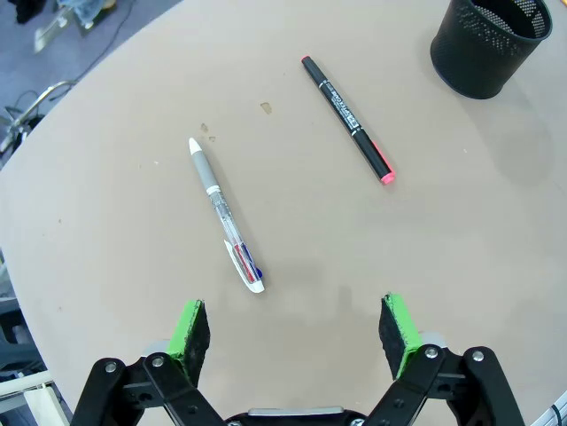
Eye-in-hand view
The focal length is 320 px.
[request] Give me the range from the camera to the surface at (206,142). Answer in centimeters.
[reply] 27.1 centimeters
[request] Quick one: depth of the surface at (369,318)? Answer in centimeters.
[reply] 23.4 centimeters
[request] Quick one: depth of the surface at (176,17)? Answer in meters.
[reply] 0.294 meters
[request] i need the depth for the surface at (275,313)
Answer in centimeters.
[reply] 24.6 centimeters
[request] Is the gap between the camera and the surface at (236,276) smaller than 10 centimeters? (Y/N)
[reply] N
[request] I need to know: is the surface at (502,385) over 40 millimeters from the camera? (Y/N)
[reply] Y
